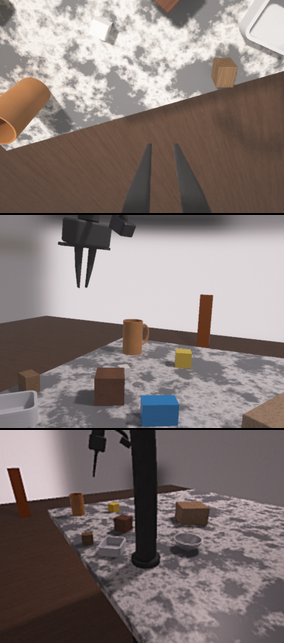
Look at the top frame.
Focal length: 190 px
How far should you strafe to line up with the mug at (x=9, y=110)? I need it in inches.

For the mug at (x=9, y=110): 9.3 inches left.

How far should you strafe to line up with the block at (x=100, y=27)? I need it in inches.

For the block at (x=100, y=27): 3.6 inches left.

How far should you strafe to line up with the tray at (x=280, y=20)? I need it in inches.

For the tray at (x=280, y=20): 7.5 inches right.

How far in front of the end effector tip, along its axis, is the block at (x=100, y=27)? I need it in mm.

186 millimeters in the pointing direction.

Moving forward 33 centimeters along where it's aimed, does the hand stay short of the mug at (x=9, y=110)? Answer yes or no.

no

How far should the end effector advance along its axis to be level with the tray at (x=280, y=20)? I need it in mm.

Around 201 millimeters to go.

